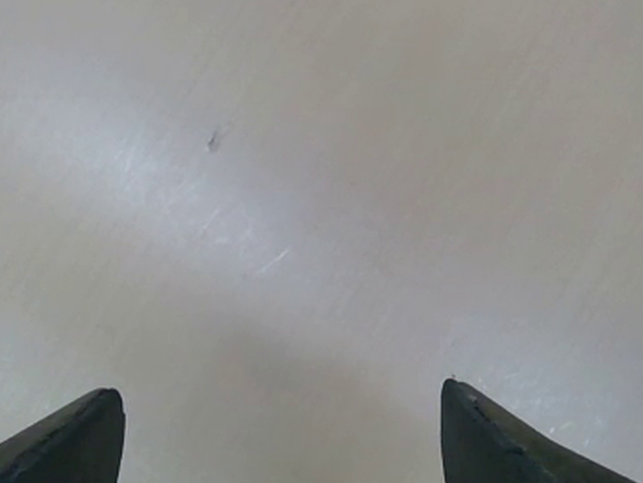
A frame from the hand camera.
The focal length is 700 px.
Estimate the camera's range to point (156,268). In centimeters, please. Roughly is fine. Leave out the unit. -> 31
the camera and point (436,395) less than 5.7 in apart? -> No.
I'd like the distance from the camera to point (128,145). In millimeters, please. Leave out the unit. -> 327
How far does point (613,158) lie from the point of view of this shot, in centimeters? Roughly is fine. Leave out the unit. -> 30
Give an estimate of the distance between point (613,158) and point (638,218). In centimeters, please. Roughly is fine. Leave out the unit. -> 3
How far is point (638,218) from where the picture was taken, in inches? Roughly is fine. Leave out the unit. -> 12
